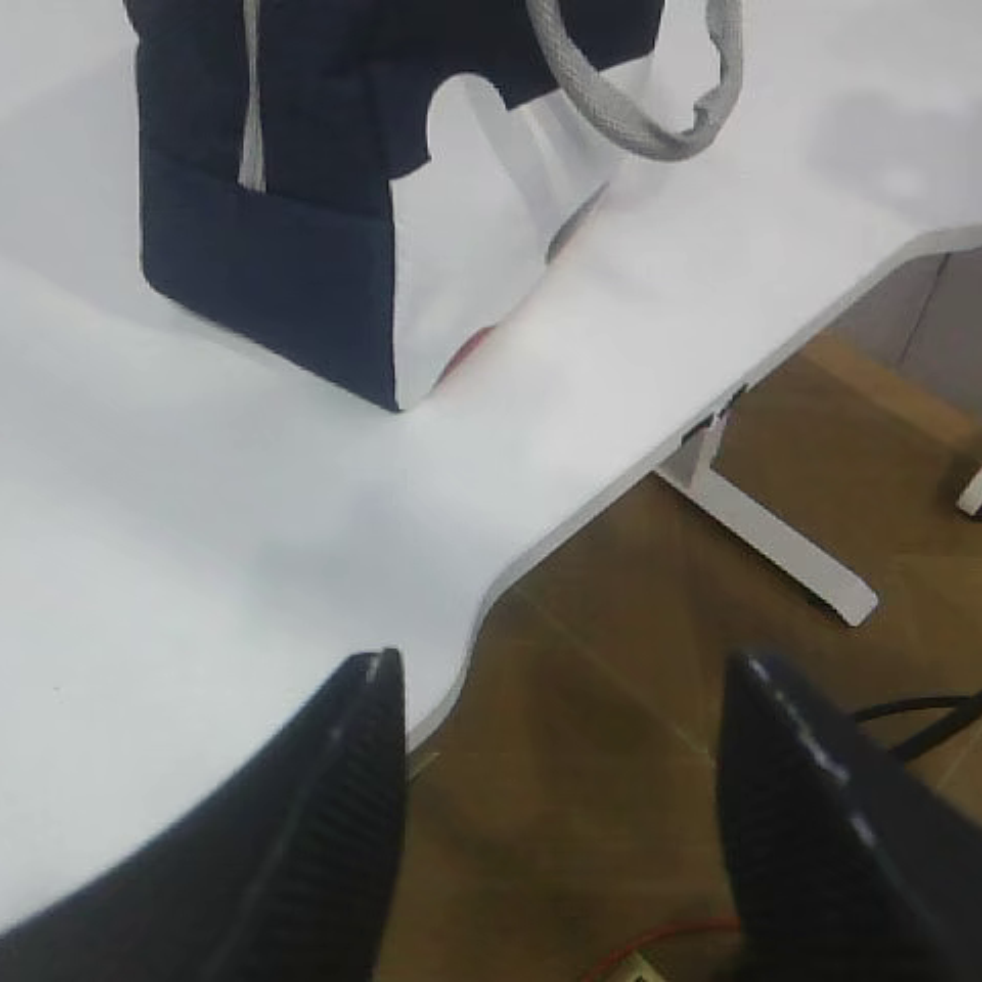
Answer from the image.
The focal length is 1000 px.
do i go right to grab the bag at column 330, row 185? No
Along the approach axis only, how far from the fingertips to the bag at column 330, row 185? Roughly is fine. 28cm
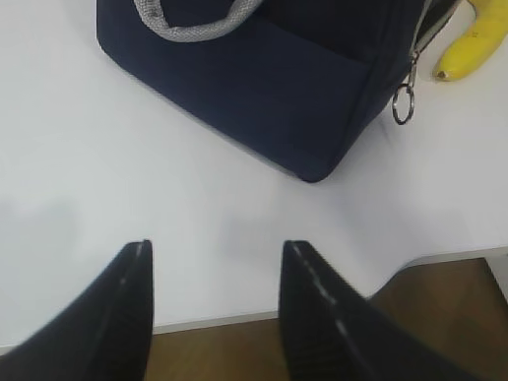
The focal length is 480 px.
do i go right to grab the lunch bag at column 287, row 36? Yes
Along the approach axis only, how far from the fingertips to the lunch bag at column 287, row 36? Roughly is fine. 18cm
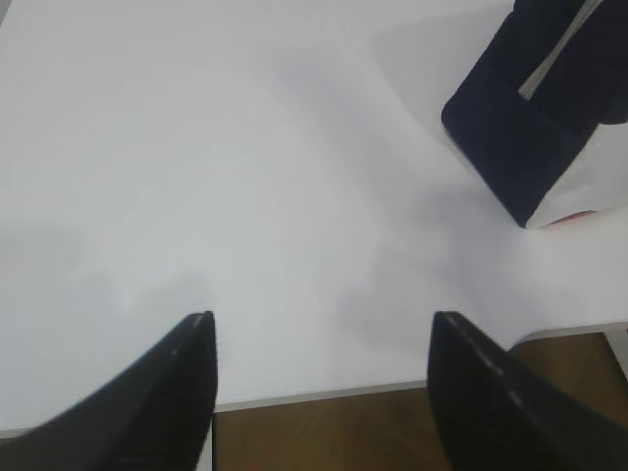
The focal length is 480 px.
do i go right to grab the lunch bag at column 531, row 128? Yes
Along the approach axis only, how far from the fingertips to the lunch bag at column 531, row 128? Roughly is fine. 27cm
